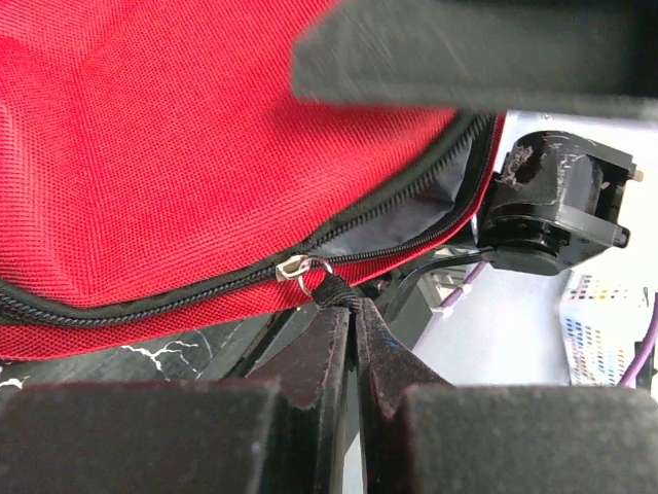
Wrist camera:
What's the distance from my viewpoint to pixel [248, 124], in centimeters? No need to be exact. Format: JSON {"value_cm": 13}
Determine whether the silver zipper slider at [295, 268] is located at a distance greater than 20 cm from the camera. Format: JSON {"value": false}
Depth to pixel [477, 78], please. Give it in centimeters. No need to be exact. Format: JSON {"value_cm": 9}
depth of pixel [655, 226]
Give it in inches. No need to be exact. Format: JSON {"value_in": 10}
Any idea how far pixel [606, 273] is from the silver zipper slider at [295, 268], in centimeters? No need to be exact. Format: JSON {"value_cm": 23}
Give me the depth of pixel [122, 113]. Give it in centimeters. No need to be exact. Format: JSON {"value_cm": 14}
